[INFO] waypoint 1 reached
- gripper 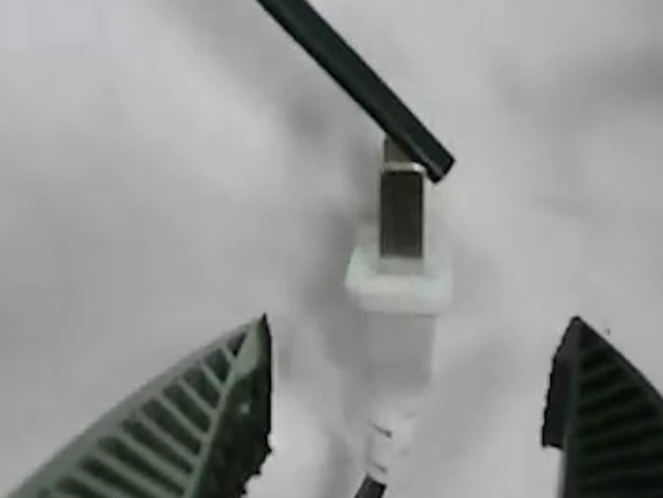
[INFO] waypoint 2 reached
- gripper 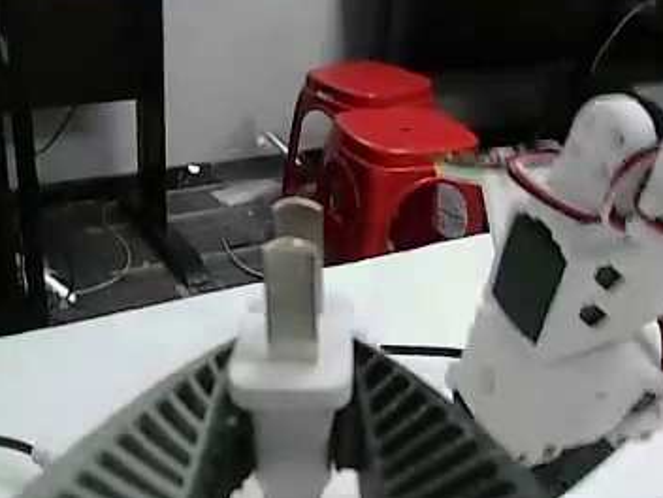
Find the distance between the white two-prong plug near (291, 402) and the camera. about 116 mm
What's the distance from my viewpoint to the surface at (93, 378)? about 431 mm
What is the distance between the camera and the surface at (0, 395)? about 418 mm
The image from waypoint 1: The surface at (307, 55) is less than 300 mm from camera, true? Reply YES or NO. YES
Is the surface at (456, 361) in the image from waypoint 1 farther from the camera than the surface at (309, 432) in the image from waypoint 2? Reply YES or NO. YES
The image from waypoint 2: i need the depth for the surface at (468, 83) about 2297 mm
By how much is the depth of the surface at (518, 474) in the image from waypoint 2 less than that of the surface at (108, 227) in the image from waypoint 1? 47 mm
